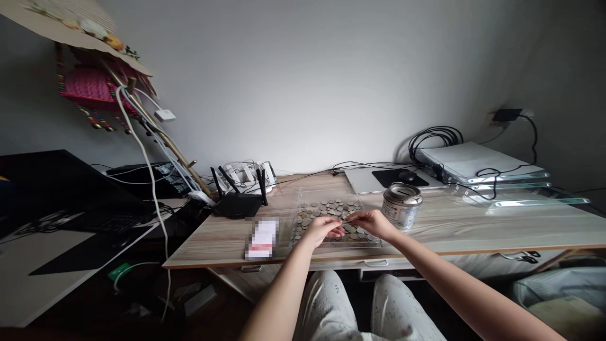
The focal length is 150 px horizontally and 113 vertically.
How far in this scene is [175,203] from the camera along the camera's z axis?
84.4 centimetres

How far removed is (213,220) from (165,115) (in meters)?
0.589

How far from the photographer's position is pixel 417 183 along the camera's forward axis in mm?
636

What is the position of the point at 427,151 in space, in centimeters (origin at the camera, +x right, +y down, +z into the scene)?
(62.3, -11.6, 77.4)

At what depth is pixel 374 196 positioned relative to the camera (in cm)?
55.0

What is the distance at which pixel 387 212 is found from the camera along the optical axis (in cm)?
43.7

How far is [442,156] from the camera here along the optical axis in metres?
0.721

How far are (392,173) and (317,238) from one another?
56.0 cm

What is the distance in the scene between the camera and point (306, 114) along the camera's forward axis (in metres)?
1.365

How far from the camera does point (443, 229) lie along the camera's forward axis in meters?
0.424

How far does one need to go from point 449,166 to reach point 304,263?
2.503ft

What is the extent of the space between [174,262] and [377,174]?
0.865 meters

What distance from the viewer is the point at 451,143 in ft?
2.728

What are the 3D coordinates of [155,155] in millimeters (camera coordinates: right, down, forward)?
(-911, -104, 872)

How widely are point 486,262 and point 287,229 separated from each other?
694 millimetres

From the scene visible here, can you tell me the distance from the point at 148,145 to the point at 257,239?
0.970m

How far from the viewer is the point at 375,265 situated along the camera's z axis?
0.459 m

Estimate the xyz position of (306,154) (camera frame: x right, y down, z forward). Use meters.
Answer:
(-0.019, -0.165, 1.306)
